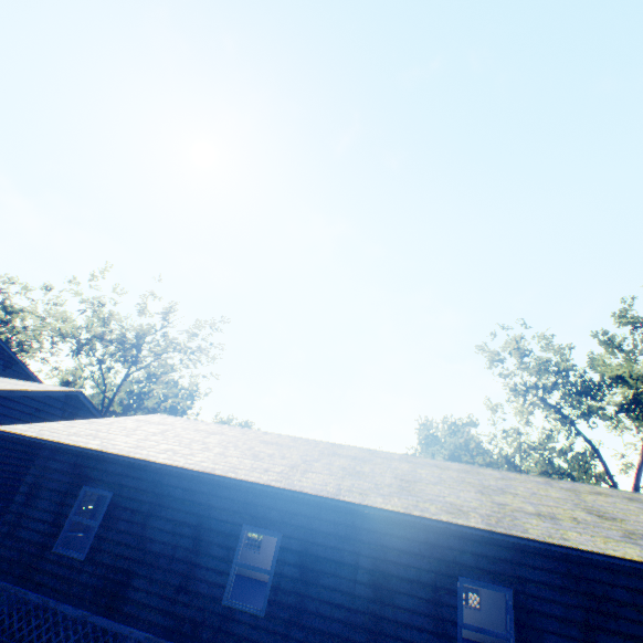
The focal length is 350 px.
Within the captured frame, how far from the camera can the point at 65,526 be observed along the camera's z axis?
9.63 m

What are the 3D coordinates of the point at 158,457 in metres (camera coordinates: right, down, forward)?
(-4.06, 3.45, 8.92)

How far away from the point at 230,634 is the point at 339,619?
7.96 ft

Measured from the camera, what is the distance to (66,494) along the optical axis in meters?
10.1

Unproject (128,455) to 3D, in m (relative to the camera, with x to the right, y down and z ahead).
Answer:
(-4.76, 3.36, 8.86)

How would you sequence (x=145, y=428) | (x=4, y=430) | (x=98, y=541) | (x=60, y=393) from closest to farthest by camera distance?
(x=98, y=541), (x=4, y=430), (x=145, y=428), (x=60, y=393)

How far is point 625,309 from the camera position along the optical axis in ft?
79.1

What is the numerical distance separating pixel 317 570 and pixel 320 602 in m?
0.57

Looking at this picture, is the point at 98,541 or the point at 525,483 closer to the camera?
the point at 98,541

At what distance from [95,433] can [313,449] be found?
684cm

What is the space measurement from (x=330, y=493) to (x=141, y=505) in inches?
215

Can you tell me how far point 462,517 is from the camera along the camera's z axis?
698cm

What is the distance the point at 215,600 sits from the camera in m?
8.00

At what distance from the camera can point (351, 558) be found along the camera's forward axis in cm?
785

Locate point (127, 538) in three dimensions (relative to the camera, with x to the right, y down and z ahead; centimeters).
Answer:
(-494, 559, 912)

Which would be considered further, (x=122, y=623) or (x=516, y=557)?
(x=122, y=623)

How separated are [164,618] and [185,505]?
7.50ft

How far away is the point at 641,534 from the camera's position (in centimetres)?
717

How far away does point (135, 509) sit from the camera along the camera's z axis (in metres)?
9.46

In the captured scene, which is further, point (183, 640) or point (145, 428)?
point (145, 428)

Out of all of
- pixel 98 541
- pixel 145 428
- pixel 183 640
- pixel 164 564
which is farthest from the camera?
pixel 145 428

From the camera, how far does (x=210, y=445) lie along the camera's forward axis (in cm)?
1103

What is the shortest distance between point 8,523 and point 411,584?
1098 cm
